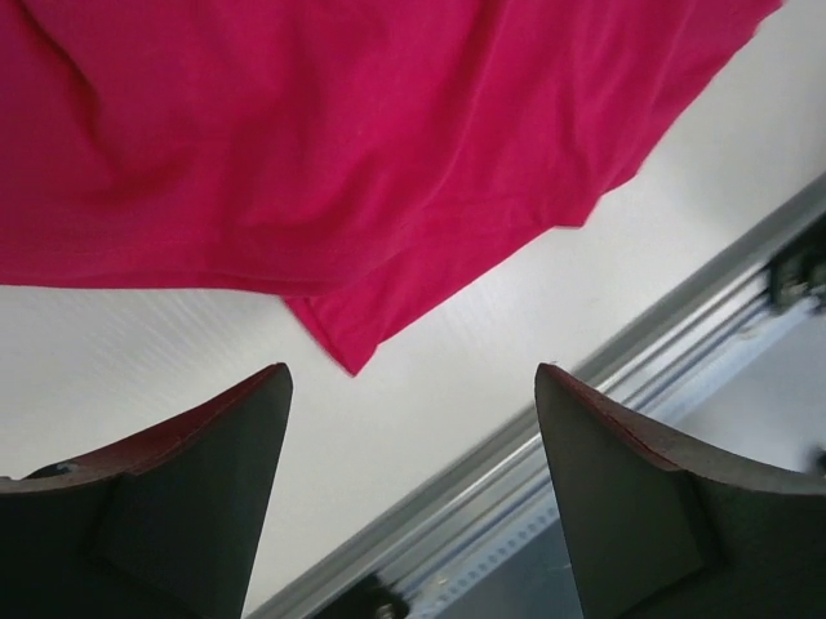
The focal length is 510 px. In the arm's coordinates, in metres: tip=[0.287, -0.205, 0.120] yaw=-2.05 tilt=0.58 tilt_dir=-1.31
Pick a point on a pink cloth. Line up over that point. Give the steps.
Pink cloth: pixel (342, 157)
Where the gripper would land: (316, 258)
Offset right in the picture: about 0.016 m
Offset up in the picture: about 0.042 m
Picture right, in the arm's axes = (cos(yaw), sin(yaw)) = (cos(-2.05), sin(-2.05)) = (-0.461, -0.887)
Picture up, in the arm's axes = (-sin(yaw), cos(yaw)) = (0.887, -0.461)
Move = offset right * picture right + offset up * picture up = 0.016 * (-0.461, -0.887) + 0.042 * (0.887, -0.461) = (0.030, -0.034) m
Goal = tip + move = (0.287, -0.205) + (0.030, -0.034) = (0.317, -0.239) m
Length of the move = sqrt(0.030^2 + (-0.034)^2) = 0.045 m
Already lined up (within 0.02 m)? 0.045 >= 0.02, so no
